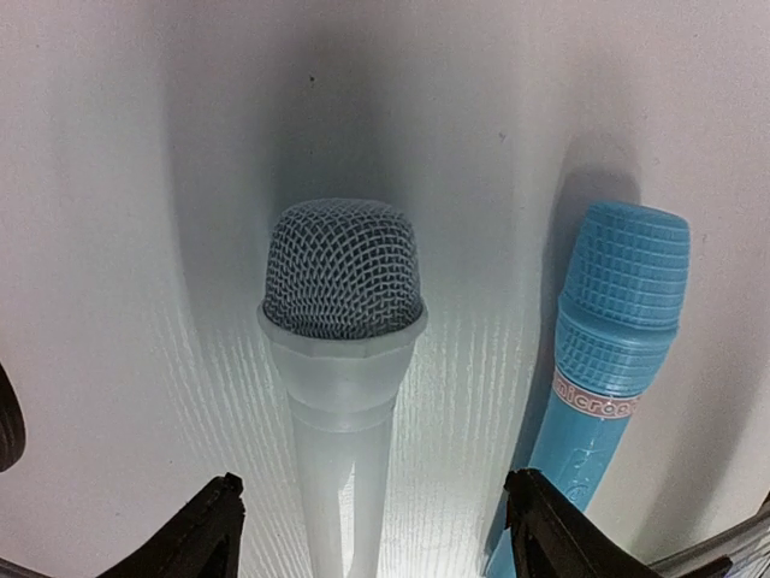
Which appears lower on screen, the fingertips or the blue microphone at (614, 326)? The fingertips
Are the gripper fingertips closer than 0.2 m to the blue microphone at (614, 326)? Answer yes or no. Yes
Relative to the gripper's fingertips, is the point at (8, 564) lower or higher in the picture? Lower
